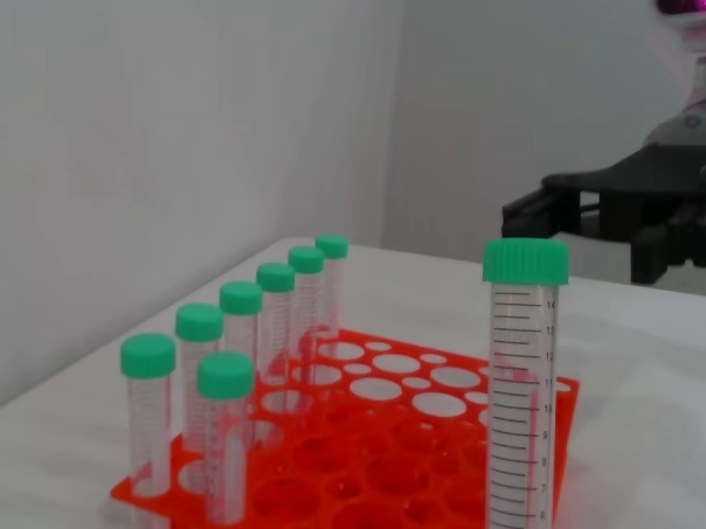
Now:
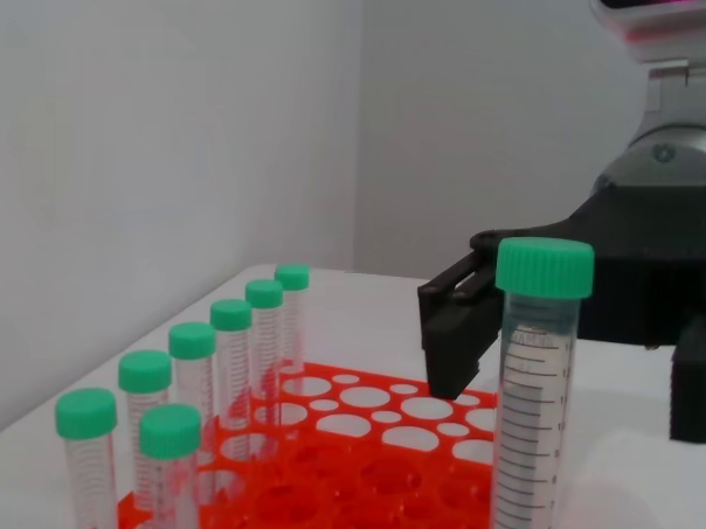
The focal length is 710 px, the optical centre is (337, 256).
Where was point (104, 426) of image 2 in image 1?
[165, 368]
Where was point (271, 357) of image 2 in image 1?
[309, 321]
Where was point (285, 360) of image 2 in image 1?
[321, 325]
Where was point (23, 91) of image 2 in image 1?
[83, 56]
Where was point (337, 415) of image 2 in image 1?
[369, 378]
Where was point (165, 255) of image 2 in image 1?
[205, 221]
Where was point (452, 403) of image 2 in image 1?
[480, 374]
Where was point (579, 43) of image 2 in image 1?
[621, 32]
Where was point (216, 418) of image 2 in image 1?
[258, 373]
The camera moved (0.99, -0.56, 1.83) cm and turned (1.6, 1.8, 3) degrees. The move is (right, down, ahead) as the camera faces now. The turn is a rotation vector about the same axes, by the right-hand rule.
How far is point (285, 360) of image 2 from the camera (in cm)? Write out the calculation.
In image 1: (321, 325)
Lens distortion: small
With the camera's turn undone = (321, 325) rotated by (-1.6, -1.8, -3) degrees = (303, 346)
Disparity in x = 303 - 285 = 18 px
Pixels from centre = 303 - 337 = -34 px
Depth = (focal length * move right - pixels from centre * move ahead) / disparity = (710 * 0.99 - (-34) * 1.83) / 18 = (702.9 - (-62.22)) / 18 = 765.12 / 18 = 42.5 cm
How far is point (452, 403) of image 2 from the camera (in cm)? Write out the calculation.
In image 1: (480, 374)
Lens distortion: small
With the camera's turn undone = (480, 374) rotated by (-1.6, -1.8, -3) degrees = (464, 387)
Disparity in y = 387 - 403 = -16 px
Pixels from centre = 387 - 256 = 131 px
Depth = (focal length * move down - pixels from centre * move ahead) / disparity = (710 * (-0.56) - 131 * 1.83) / (-16) = (-397.6 - 239.73) / (-16) = -637.33 / (-16) = 39.8 cm
